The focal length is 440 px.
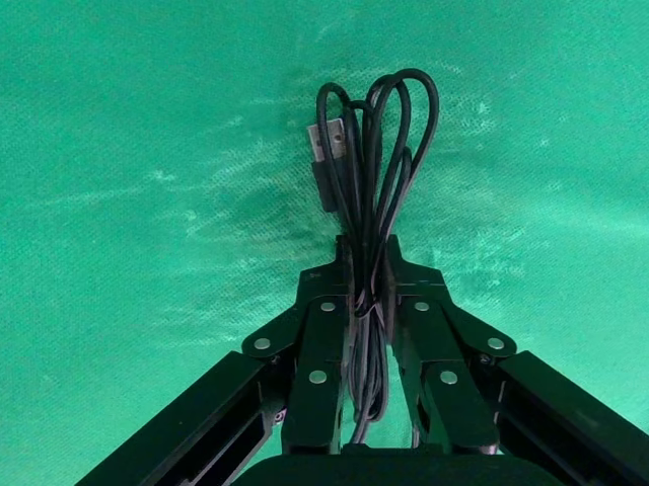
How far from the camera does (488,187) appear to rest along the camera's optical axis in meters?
0.17

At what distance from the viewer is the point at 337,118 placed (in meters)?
0.15

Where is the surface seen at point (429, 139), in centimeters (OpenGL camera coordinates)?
(3.8, 3.8, -15.9)

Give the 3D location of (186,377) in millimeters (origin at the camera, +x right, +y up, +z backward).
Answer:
(-58, -56, -187)

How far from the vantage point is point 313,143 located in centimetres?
15.8

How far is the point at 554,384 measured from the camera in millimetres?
87

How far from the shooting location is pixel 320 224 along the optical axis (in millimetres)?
173

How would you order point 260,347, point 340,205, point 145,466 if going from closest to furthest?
point 145,466
point 260,347
point 340,205

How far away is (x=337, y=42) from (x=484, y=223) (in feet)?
0.29

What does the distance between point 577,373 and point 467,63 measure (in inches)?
5.93

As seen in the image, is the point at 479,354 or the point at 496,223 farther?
the point at 496,223

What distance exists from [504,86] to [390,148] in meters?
0.05

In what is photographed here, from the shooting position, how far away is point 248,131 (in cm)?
16.0

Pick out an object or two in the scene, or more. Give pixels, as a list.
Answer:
- looped cable (378, 153)

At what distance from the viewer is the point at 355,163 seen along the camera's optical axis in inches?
5.92

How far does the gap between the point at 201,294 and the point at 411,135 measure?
0.334 feet

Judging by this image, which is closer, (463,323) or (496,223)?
(463,323)

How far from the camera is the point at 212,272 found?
175mm
